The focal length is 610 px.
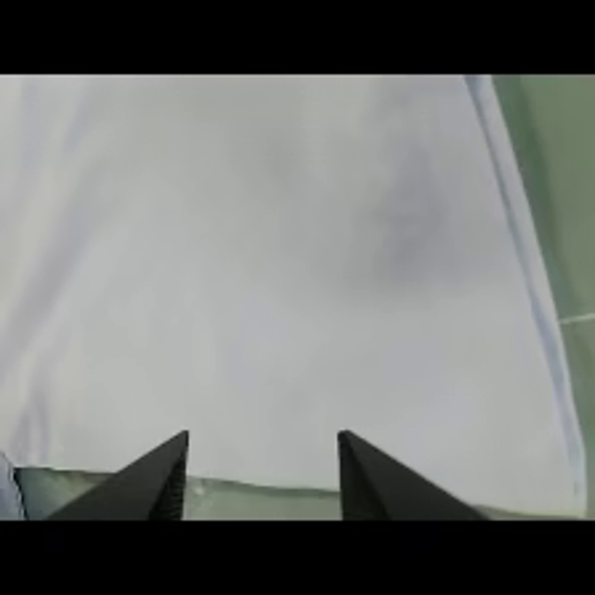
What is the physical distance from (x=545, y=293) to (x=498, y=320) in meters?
0.019

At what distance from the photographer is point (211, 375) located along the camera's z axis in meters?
0.324

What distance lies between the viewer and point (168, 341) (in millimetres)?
338

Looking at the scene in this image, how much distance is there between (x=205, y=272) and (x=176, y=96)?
84mm

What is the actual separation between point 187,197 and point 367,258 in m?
0.102

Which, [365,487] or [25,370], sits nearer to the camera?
[365,487]

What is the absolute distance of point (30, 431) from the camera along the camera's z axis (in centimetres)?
45.3

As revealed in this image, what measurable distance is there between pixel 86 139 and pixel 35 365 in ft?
0.560

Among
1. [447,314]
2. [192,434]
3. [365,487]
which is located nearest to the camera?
[365,487]

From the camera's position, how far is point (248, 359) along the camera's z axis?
1.000 ft

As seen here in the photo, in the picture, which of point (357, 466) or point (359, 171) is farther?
point (359, 171)

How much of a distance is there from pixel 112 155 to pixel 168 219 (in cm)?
4.9

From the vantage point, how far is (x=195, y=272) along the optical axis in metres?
0.311

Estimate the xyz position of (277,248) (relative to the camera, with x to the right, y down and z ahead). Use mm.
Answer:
(9, -37, 276)

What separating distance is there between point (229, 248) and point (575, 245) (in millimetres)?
150

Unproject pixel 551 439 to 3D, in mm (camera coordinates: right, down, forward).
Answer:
(107, 40, 223)

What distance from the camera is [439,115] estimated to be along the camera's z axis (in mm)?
217

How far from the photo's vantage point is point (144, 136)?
1.009ft

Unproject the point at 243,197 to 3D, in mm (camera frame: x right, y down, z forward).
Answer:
(-7, -61, 280)

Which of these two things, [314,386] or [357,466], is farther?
[314,386]

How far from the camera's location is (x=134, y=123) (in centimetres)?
31.0

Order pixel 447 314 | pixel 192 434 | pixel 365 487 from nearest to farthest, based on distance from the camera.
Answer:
1. pixel 365 487
2. pixel 447 314
3. pixel 192 434

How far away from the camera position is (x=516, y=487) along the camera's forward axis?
0.237 metres
